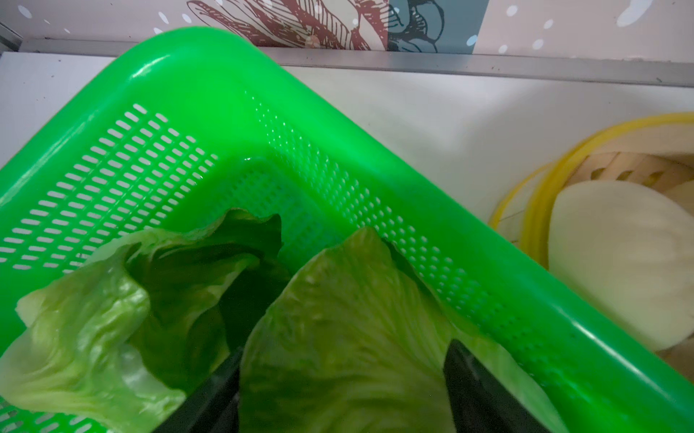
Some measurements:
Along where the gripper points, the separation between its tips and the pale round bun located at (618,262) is 2.2 cm.
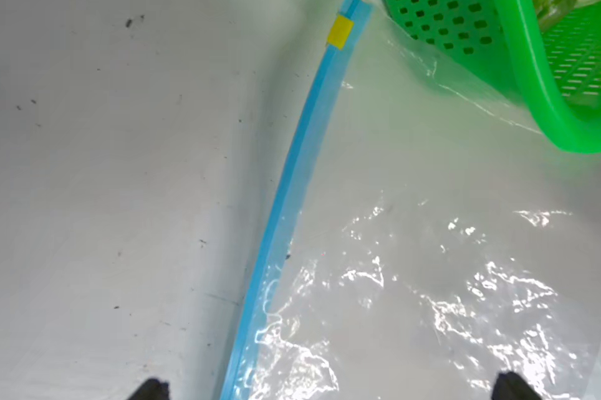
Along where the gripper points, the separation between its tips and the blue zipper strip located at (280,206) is 10.5 cm.
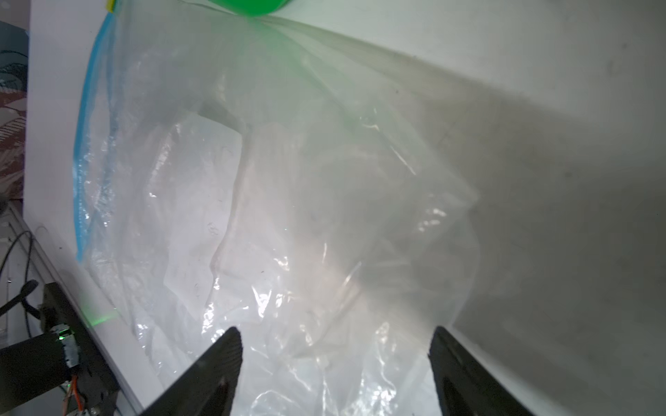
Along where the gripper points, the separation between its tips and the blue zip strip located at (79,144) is 20.8 cm.
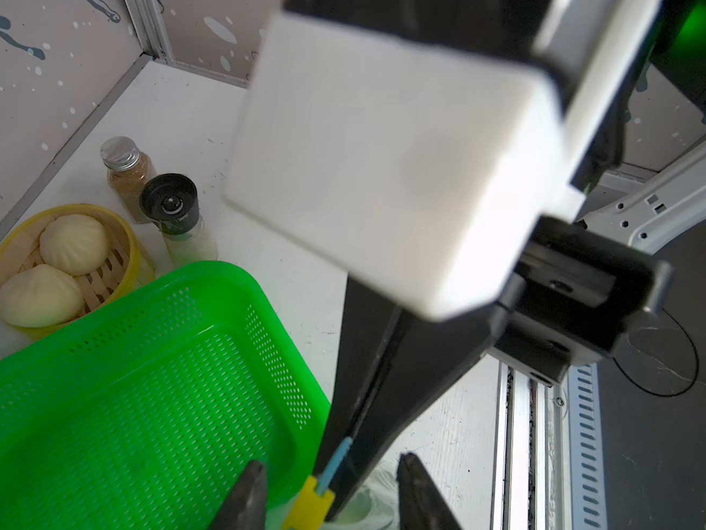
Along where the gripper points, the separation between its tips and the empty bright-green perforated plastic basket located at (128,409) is 24.1 cm.
